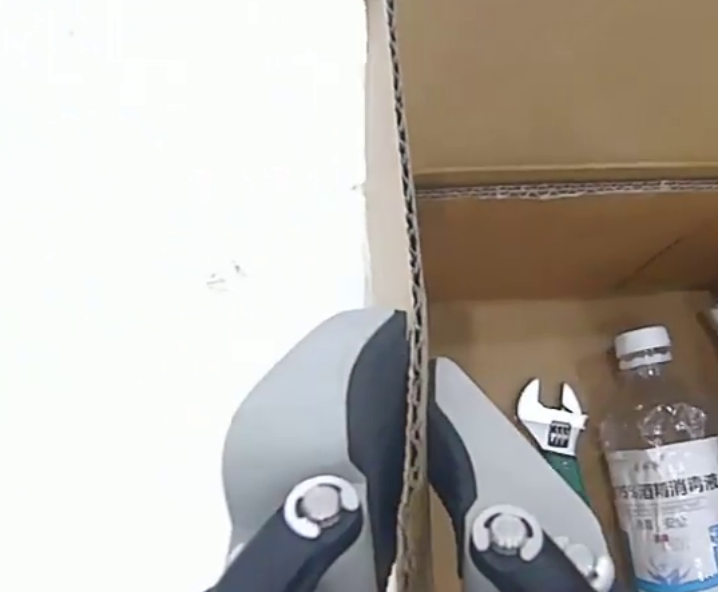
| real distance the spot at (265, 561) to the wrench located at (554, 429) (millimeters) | 258 |
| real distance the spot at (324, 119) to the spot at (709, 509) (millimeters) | 312 |
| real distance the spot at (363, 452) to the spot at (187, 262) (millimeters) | 308 |
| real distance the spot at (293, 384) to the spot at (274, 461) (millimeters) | 14 |
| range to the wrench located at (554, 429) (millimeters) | 312 |
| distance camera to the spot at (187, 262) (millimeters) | 388 |
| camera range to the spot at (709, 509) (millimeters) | 263 |
